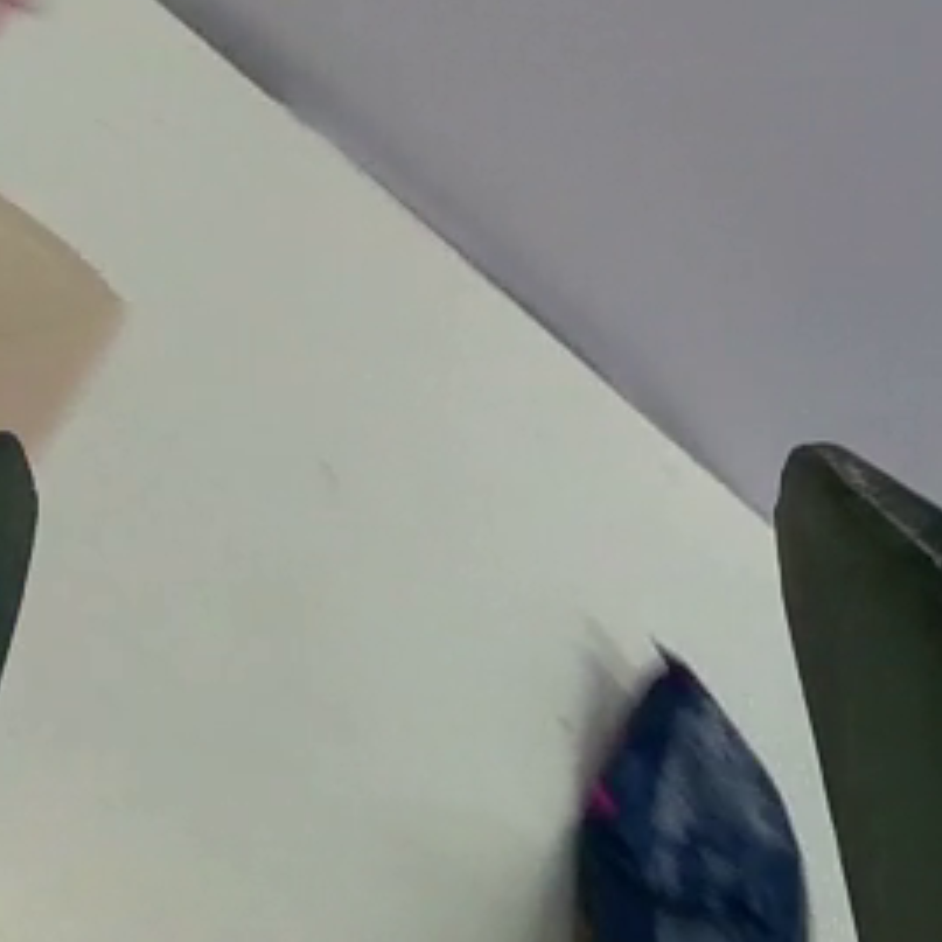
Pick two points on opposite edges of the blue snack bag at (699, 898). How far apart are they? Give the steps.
True size ≈ 12.3 cm
Endpoints: (579, 898), (807, 898)
Apparent size = 807 - 579 = 228 px
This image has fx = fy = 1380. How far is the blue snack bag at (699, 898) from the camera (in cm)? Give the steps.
Distance = focal length · true size / apparent size = 1380 · 12.3 / 228 = 74.4 cm
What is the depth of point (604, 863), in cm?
71.0
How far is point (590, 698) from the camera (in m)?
0.77
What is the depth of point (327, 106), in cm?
73.1
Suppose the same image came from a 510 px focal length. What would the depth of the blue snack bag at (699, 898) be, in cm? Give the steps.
Distance = focal length · true size / apparent size = 510 · 12.3 / 228 = 27.5 cm
